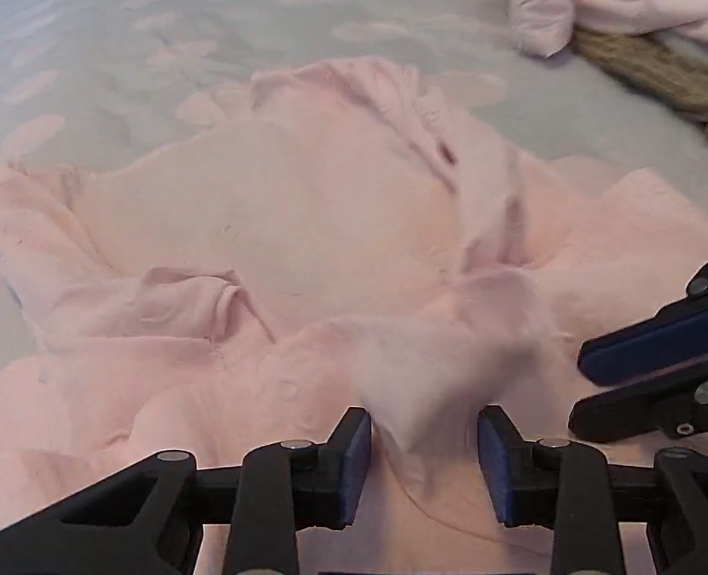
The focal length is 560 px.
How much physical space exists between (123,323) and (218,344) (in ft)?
0.120

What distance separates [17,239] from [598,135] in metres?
0.341

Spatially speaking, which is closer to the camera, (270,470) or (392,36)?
(270,470)

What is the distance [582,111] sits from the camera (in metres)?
0.351

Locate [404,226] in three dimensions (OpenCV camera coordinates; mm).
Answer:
(24, -29, 271)

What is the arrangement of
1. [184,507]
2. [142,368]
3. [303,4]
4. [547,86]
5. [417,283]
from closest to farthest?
[184,507] < [142,368] < [417,283] < [547,86] < [303,4]

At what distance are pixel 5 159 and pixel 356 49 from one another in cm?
30.8

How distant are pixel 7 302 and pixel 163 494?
254 millimetres

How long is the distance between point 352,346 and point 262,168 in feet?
0.625

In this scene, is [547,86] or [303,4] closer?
[547,86]

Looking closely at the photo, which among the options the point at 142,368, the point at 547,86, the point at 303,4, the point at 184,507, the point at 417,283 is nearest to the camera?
the point at 184,507

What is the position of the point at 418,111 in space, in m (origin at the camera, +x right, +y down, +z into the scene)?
(0.036, -0.102, 0.316)

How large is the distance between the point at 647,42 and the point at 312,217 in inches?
12.33

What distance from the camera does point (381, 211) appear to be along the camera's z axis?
0.930ft

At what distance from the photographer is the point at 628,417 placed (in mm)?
144

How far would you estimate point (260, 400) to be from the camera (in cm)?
16.6

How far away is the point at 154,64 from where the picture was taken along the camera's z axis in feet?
1.570

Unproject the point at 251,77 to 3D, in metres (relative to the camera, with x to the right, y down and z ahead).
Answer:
(-0.085, -0.166, 0.428)

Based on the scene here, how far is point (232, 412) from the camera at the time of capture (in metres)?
0.166

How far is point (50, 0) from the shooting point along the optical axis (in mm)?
802

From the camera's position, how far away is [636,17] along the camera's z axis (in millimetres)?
371

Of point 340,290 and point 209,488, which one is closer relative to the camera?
point 209,488

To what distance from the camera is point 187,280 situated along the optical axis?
7.58 inches
